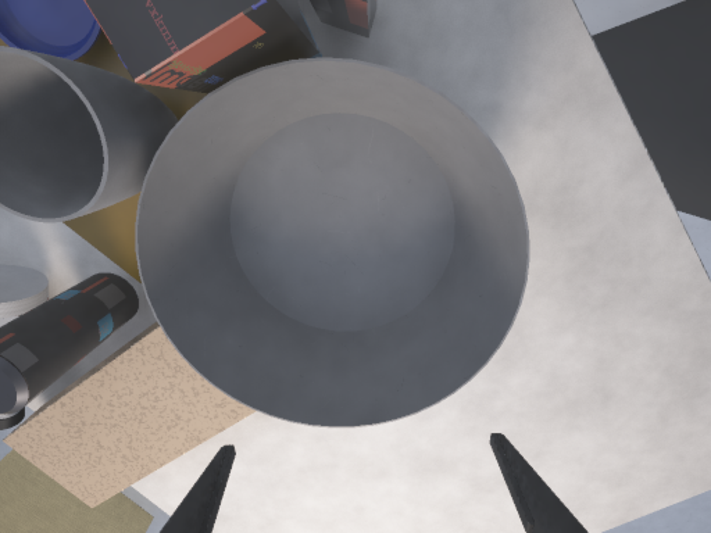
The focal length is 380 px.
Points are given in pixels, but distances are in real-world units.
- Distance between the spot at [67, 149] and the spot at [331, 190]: 19.3 centimeters
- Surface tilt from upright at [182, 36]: 90°
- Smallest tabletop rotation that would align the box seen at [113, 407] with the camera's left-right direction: 36°
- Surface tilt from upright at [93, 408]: 90°
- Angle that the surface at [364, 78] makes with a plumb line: 11°
